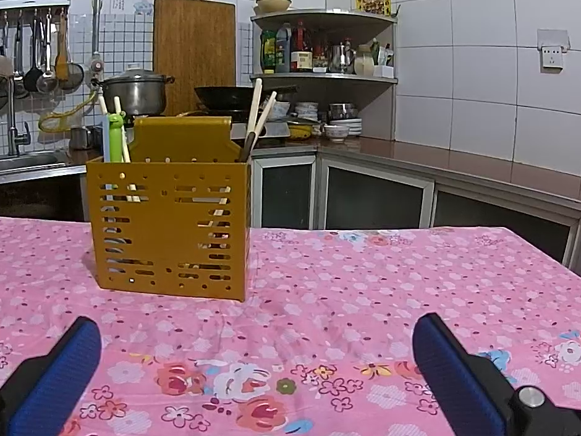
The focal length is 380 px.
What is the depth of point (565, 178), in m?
1.018
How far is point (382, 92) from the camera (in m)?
1.866
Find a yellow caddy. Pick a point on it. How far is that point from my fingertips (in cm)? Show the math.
Where the fingertips would meet: at (257, 310), depth ≈ 12.9 cm
Yellow caddy: at (170, 226), depth ≈ 34.3 cm
Ahead = object depth - fingertip depth = 34.3 - 12.9 = 21.4 cm
Right of the fingertips ≈ -7.8 cm
Down from the fingertips ≈ -1.7 cm
Distance = √(ahead² + right² + down²) = √(21.4² + (-7.8)² + (-1.7)²) = 22.8 cm
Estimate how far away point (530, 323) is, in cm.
28.6
